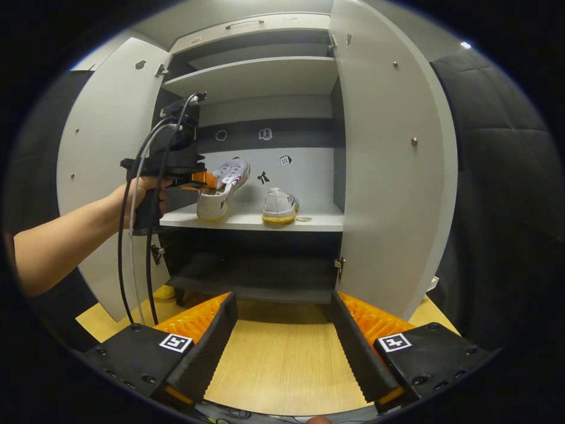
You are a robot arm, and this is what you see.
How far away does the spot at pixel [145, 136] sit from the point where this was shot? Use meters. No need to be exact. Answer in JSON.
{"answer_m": 0.34}

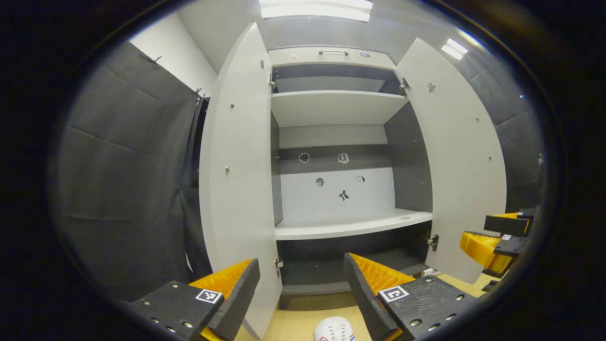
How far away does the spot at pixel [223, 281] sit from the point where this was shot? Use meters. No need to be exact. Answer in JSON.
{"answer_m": 0.09}

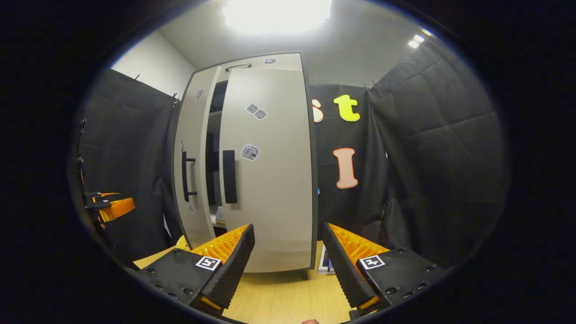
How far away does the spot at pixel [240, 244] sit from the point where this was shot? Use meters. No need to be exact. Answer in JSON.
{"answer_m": 0.10}

